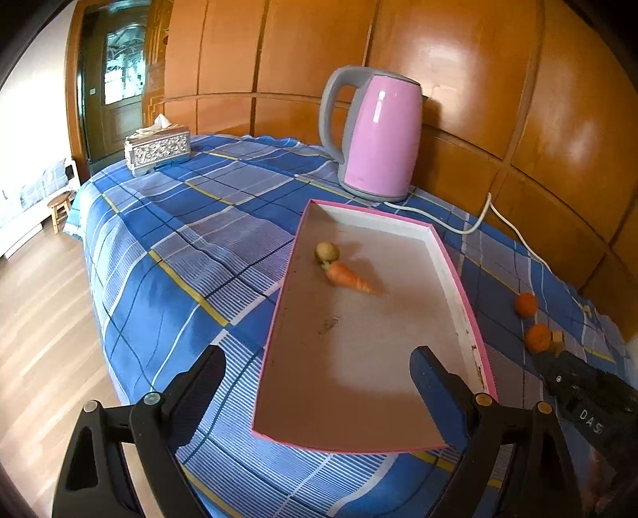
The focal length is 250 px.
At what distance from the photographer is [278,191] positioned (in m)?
0.404

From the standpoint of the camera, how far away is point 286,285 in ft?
0.723

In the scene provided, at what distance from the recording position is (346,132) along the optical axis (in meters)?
0.371

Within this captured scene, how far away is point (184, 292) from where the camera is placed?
0.715ft

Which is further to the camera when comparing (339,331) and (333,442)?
(339,331)

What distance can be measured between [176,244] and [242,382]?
0.632 ft

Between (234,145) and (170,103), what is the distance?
72.7cm

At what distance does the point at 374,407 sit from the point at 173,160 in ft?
2.106

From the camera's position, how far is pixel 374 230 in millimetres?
338

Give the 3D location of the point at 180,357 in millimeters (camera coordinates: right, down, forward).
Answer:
(-121, 71, 186)

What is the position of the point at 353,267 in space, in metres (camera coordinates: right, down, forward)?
(0.041, -0.012, 0.273)

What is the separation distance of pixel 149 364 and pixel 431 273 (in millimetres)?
341

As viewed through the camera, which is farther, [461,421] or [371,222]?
[371,222]

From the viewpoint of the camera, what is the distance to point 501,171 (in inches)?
15.47

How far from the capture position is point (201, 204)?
0.351m

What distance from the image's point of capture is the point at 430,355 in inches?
3.87

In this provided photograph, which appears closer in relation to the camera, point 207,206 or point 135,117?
point 207,206

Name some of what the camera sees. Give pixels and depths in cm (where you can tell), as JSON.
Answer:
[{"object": "small yellowish round fruit", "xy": [327, 252], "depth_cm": 25.7}, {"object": "orange carrot", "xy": [347, 277], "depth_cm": 24.3}, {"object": "wooden floor", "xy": [40, 319]}, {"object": "pink-rimmed tray", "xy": [451, 271], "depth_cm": 25.7}, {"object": "silver tissue box", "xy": [158, 148], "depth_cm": 42.7}]
